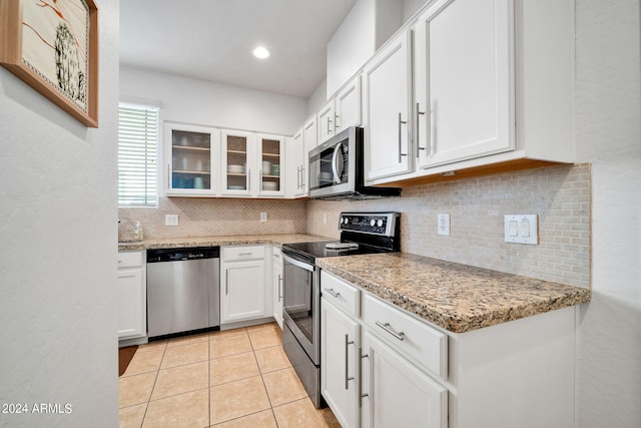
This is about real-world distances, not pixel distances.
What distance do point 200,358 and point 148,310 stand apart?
0.67 m

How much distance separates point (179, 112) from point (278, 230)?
1715mm

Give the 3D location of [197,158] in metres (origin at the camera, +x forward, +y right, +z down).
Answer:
(2.84, -1.29, -0.58)

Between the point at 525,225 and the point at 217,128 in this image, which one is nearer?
the point at 525,225

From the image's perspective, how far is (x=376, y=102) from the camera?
4.97 ft

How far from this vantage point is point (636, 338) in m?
0.83

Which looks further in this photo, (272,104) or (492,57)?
(272,104)

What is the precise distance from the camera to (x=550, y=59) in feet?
2.96

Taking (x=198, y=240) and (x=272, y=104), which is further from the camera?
(x=272, y=104)

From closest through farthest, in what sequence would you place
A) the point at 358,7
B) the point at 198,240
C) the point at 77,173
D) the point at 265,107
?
the point at 77,173, the point at 358,7, the point at 198,240, the point at 265,107

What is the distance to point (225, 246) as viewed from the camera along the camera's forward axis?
102 inches

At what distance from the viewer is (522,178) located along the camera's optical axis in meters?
1.10

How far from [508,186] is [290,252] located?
1.38 metres

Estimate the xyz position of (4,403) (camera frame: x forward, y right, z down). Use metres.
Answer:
(0.43, -0.51, 0.30)

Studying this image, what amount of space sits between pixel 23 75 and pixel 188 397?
189cm

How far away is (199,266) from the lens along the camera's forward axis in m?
2.51

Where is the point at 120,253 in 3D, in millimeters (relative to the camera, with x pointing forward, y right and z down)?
(2283, -1691, 331)

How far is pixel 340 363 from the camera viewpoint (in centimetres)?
133

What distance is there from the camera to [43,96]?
0.56 meters

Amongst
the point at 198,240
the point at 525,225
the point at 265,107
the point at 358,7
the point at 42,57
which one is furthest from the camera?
the point at 265,107

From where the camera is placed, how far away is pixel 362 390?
1164 millimetres

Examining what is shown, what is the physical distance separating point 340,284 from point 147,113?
2844 millimetres

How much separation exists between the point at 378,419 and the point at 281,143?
270 cm
